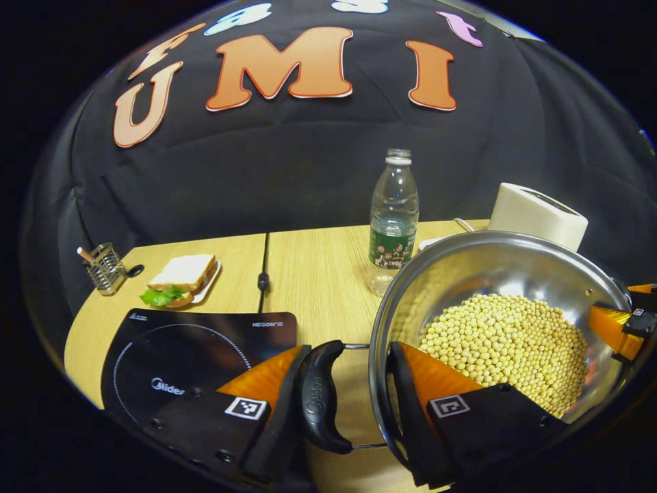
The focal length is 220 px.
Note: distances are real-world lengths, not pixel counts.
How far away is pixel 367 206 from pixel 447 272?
0.465 meters

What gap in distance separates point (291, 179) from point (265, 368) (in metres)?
0.521

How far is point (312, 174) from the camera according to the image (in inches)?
21.30

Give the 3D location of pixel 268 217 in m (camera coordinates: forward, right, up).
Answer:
(0.588, -0.167, 0.091)

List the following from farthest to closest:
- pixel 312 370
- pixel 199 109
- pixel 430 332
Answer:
pixel 199 109
pixel 430 332
pixel 312 370

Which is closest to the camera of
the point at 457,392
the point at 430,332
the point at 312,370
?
the point at 457,392

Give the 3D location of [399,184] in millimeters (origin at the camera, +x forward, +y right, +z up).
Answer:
(241, 83, 84)

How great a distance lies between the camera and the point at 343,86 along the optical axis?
15.66 inches

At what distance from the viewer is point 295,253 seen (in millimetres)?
459

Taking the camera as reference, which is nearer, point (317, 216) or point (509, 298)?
point (509, 298)

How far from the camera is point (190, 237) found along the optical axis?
0.584 m

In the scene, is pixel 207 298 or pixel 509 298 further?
pixel 207 298

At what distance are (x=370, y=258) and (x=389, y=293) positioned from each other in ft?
0.587

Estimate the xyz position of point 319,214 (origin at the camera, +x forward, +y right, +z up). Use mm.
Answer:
(609, -27, 101)

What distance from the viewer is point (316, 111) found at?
44.5 centimetres

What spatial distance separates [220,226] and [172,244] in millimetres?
167

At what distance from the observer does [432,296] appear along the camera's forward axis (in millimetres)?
182

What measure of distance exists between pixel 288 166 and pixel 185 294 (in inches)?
16.26

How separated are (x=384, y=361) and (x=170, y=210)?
0.671 metres

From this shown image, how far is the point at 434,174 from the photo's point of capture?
1.929ft

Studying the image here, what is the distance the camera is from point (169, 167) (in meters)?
0.441

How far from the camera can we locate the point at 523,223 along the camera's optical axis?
300 mm

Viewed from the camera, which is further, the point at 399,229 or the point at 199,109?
the point at 199,109
